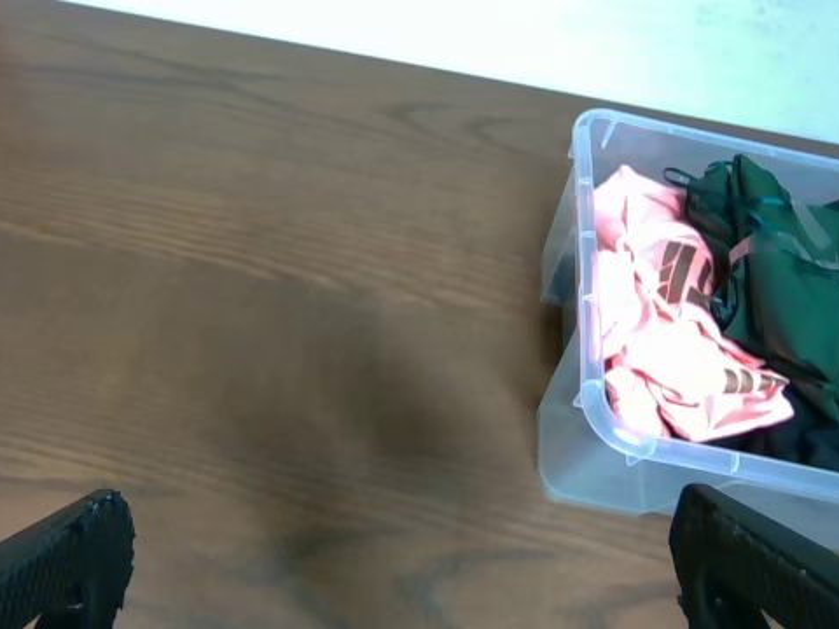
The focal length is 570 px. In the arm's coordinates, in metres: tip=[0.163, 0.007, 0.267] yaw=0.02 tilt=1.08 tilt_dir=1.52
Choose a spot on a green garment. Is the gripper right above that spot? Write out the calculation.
Green garment: pixel (808, 322)
Spot straight below the gripper: below the image
Gap right in the image ≈ 0.250 m
Gap up in the image ≈ 0.149 m
Image right, in the arm's axes = (cos(yaw), sin(yaw)) = (cos(0.02), sin(0.02)) = (1.000, 0.020)
Image up, in the arm's axes = (-sin(yaw), cos(yaw)) = (-0.020, 1.000)
Move = gap right * image right + gap up * image up = 0.250 * (1.000, 0.020) + 0.149 * (-0.020, 1.000) = (0.247, 0.154) m
New position = tip + move = (0.163, 0.007) + (0.247, 0.154) = (0.410, 0.161) m
Distance to move = sqrt(0.247^2 + 0.154^2) = 0.291 m
Lined up (within 0.02 m)? 0.291 >= 0.02, so no
